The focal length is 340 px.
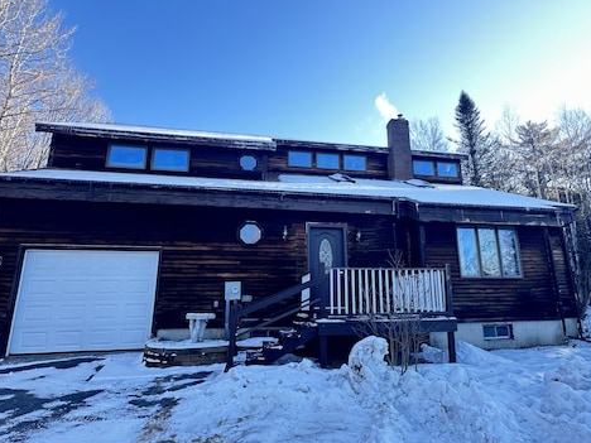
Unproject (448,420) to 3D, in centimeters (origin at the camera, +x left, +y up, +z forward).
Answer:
(-168, -218, 351)

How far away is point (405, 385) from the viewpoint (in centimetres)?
451

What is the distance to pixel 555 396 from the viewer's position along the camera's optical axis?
3.56 metres

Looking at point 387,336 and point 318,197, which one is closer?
point 387,336

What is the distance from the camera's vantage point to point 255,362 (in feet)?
20.8

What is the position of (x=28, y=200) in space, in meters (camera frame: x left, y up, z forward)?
(6.45, 0.50, 8.69)

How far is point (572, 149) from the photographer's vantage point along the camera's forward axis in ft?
77.2

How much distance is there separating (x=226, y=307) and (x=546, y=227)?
1005cm

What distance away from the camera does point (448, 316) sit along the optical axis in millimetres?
7029

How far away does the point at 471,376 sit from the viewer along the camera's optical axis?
17.3 feet

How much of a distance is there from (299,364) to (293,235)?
4.21 metres

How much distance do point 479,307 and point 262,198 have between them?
6.88 m

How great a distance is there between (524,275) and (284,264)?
24.0 ft

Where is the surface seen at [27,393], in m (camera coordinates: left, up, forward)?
(4.17, -2.70, 5.50)

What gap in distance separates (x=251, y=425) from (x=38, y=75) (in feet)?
62.4

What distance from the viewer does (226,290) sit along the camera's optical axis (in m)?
8.83

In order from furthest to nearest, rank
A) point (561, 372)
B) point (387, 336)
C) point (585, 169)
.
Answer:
1. point (585, 169)
2. point (387, 336)
3. point (561, 372)

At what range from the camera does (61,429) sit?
13.2 ft

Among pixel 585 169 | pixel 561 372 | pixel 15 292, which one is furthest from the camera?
pixel 585 169

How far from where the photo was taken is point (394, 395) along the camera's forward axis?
4.39 meters

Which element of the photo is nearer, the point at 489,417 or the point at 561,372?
the point at 489,417

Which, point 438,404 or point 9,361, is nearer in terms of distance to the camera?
point 438,404

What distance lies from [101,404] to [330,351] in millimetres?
4469
